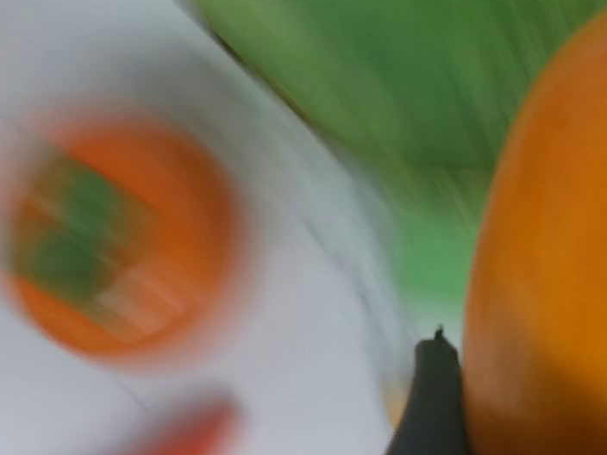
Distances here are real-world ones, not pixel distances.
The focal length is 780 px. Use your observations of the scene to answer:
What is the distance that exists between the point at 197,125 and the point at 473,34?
0.11m

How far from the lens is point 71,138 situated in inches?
10.48

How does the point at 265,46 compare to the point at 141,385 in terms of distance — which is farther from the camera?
the point at 141,385

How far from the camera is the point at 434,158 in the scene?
258 mm

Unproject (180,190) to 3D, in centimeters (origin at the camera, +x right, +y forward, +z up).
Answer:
(-4.0, 25.6, 1.2)

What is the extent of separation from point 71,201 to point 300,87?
0.275 feet

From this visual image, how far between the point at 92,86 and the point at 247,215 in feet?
0.28

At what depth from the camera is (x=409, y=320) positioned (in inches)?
11.24

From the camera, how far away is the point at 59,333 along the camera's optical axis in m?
0.27

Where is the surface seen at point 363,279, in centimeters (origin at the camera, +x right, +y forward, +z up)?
(2.2, 29.1, -1.9)

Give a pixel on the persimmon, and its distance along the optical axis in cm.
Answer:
(117, 234), 25.5 cm

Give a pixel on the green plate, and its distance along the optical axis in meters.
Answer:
[390, 13], 0.279 meters

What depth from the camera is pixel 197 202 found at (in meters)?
0.26

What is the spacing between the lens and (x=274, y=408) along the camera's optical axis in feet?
0.99

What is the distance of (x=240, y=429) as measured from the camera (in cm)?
30.7

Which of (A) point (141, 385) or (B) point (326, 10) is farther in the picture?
(A) point (141, 385)

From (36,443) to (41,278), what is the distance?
107mm

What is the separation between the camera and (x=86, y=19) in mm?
329
